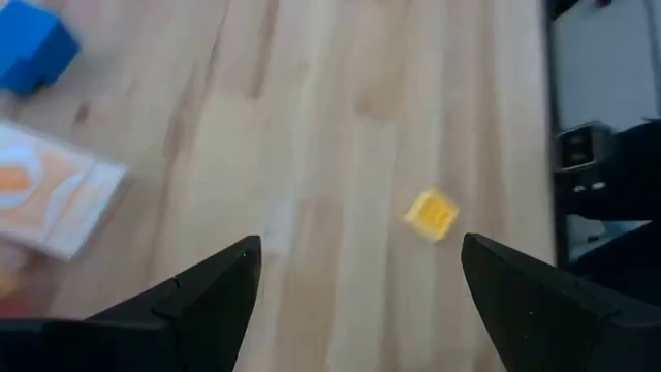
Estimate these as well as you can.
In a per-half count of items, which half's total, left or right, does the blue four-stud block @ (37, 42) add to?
Left.
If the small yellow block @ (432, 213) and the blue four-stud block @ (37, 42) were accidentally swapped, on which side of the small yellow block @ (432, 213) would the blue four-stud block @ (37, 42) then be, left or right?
Right.
